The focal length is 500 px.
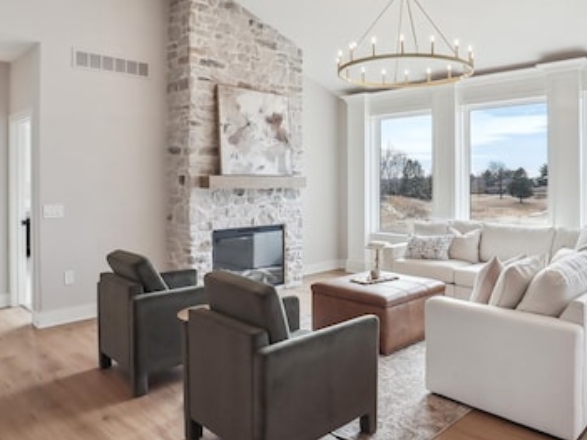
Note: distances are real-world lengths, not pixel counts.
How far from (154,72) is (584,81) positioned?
475cm

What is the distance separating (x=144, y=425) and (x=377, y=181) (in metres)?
5.12

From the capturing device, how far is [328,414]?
2.57 metres

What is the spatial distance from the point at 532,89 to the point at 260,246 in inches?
149

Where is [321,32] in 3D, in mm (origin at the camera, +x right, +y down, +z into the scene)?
(362, -2285, 5961)

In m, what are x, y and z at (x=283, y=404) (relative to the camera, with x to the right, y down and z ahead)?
(-0.03, 0.84, 2.38)

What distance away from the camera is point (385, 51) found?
5858 millimetres

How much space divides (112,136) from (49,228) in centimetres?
110

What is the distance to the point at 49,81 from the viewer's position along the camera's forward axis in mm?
5025

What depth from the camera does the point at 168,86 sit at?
583 centimetres

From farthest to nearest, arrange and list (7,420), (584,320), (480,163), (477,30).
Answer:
1. (480,163)
2. (477,30)
3. (7,420)
4. (584,320)

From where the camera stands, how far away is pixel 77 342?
471 cm

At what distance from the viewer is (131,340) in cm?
351

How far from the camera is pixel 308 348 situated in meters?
2.45

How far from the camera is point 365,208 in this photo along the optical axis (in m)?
7.41

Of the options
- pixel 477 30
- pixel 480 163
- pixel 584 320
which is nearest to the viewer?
pixel 584 320

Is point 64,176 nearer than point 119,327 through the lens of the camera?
No

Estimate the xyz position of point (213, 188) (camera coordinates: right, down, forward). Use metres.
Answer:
(-0.85, -0.36, 5.62)

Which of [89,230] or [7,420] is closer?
[7,420]

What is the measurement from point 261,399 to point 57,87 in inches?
159

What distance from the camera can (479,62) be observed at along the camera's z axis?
18.5 ft

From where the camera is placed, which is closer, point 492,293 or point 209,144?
point 492,293

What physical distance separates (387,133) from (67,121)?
4.19 meters
